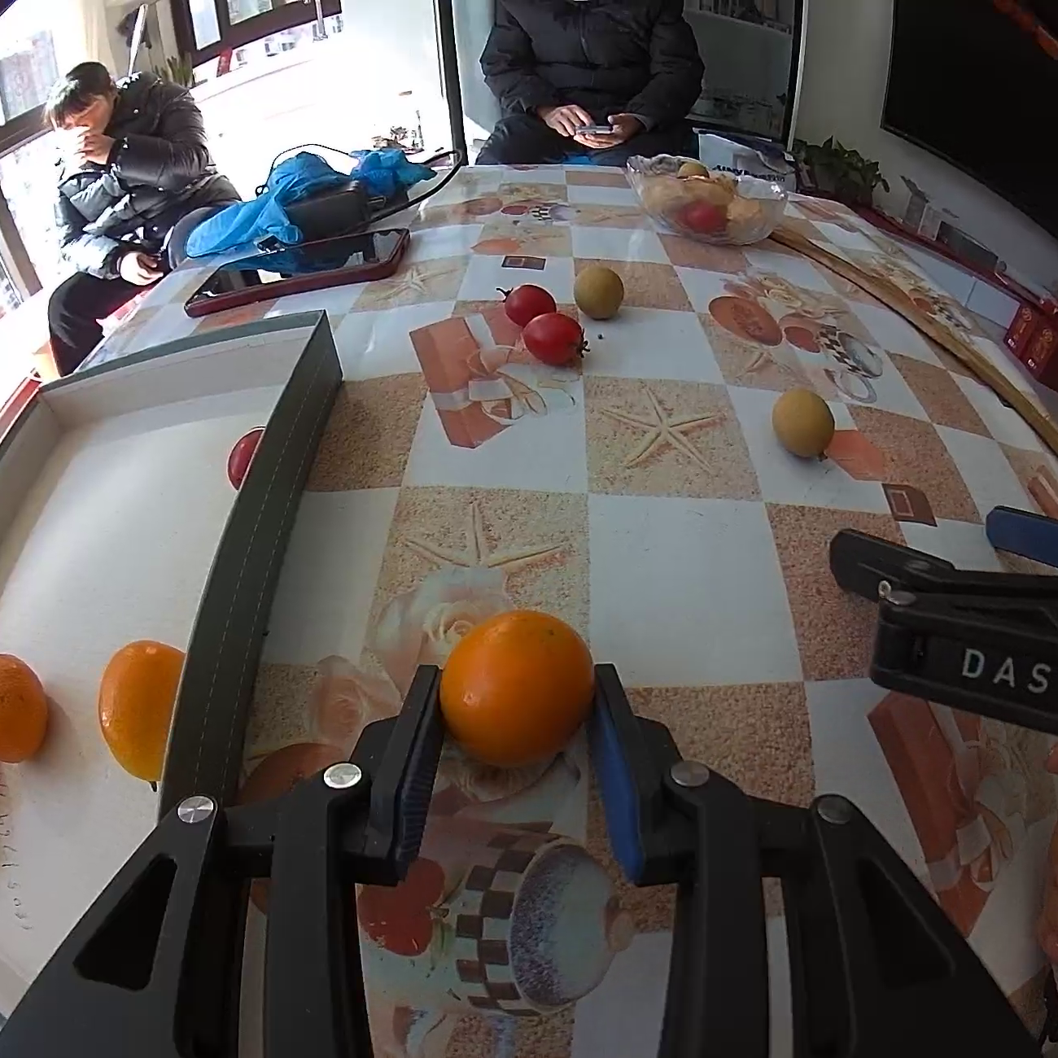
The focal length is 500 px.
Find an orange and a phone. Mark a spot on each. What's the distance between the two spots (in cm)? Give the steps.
Orange: pixel (518, 677), depth ≈ 9.6 cm
Phone: pixel (347, 259), depth ≈ 27.7 cm
Difference across the image ≈ 24.6 cm
Depth difference = 27.7 - 9.6 = 18.1 cm
Total distance = √(difference across the image² + depth difference²) = √(24.6² + 18.1²) = 30.5 cm
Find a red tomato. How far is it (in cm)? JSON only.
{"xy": [550, 336], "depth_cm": 19.2}
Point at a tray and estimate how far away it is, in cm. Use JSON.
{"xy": [102, 531], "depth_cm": 16.3}
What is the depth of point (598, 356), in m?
0.208
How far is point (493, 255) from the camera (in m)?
0.274
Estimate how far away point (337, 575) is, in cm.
15.0
